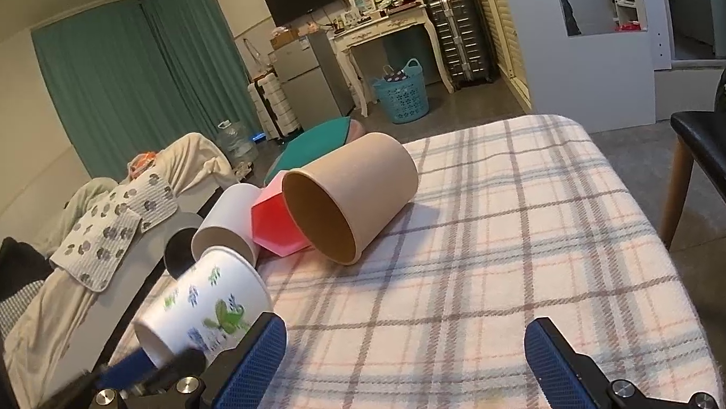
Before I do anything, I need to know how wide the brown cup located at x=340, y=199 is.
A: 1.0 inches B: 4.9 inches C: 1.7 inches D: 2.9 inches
D
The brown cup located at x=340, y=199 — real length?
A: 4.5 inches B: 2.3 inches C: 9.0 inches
A
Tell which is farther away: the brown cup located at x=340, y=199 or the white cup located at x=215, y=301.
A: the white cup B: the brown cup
B
